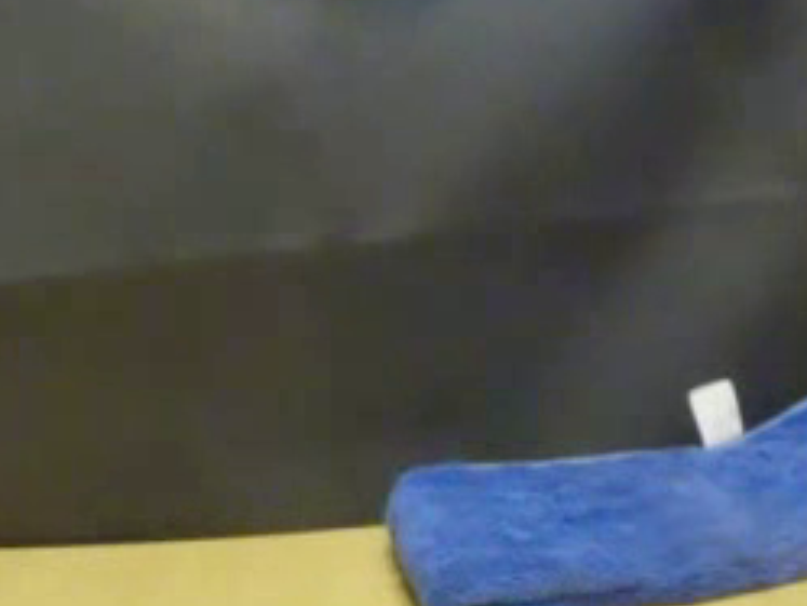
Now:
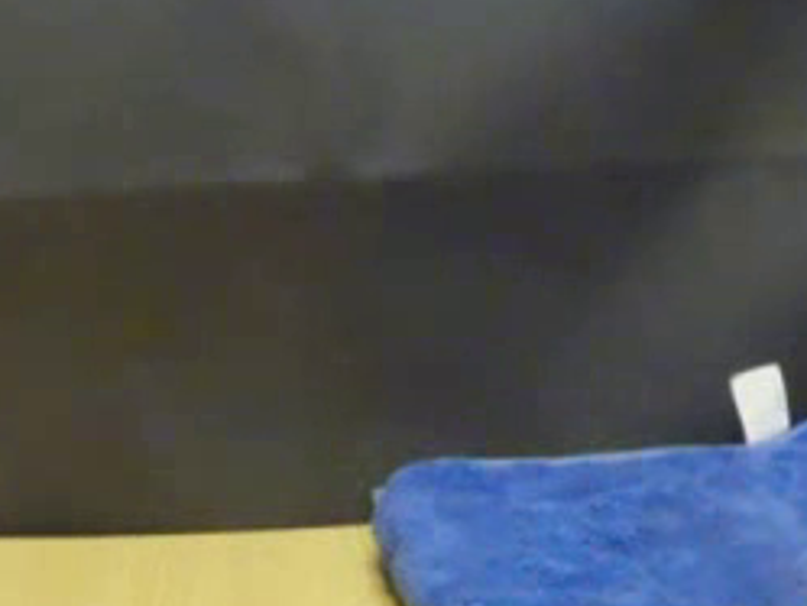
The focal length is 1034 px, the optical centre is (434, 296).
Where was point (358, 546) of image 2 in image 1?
[376, 538]
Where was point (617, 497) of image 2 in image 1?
[579, 486]
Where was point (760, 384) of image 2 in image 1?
[714, 396]
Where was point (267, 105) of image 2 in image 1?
[288, 188]
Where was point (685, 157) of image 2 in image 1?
[636, 209]
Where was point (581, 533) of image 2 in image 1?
[543, 512]
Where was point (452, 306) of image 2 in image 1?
[448, 342]
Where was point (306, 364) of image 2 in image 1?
[332, 393]
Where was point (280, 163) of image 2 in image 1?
[302, 234]
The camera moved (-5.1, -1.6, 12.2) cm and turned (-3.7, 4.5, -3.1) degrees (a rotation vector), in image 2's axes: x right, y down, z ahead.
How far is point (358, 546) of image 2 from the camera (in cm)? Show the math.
Match in image 1: (376, 538)
Lens distortion: too large to triangulate
Estimated depth ≈ 49.6 cm
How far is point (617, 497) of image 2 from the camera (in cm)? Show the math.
Match in image 1: (579, 486)
Lens distortion: too large to triangulate
Estimated depth ≈ 45.8 cm
